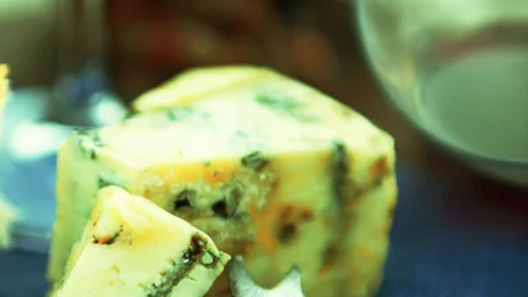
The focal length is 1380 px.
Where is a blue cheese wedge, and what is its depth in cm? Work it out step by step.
Position in the image: (246, 189)
Edge pixels: (59, 150), (392, 219)
Size in pixels = sqrt((392 - 59)**2 + (219 - 150)**2) = 340 px
Real size ~ 9.5 cm
Distance from the camera = focal length * real size / size in pixels = 1380 * 9.5 / 340 = 38.6 cm
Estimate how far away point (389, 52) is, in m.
0.486
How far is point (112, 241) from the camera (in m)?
0.341
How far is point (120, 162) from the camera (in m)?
0.367
